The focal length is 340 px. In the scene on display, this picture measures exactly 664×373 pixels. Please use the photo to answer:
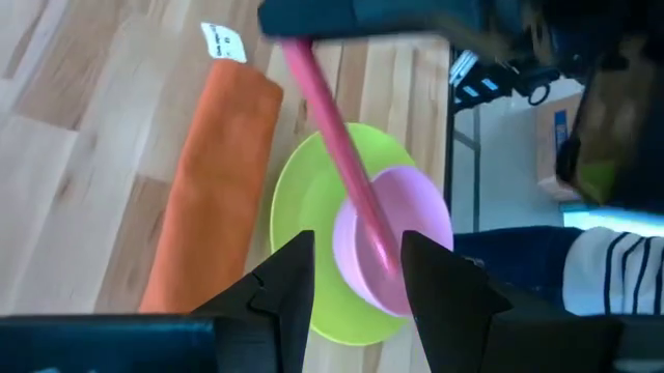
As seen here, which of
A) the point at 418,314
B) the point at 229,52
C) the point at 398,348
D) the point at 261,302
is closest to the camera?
the point at 261,302

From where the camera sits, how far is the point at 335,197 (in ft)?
1.293

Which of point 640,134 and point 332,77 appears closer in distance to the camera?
point 640,134

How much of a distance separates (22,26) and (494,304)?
0.341m

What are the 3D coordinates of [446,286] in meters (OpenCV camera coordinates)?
(0.025, 0.021, 0.074)

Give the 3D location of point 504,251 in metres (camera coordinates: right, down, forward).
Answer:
(0.420, 0.152, 0.825)

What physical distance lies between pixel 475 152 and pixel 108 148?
2500 millimetres

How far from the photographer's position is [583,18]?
99 mm

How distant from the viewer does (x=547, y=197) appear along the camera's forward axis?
3072 millimetres

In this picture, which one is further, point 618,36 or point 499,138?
point 499,138

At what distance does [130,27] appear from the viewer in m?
0.284

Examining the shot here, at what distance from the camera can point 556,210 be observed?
317.2cm

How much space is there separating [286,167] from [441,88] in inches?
14.33

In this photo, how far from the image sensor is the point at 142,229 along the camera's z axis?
269 millimetres

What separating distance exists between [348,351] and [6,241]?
316 mm

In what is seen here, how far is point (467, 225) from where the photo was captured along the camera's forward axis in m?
2.245

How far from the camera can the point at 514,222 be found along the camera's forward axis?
2.627 meters

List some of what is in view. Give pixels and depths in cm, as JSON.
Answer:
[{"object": "plate", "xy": [301, 207], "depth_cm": 36.2}]
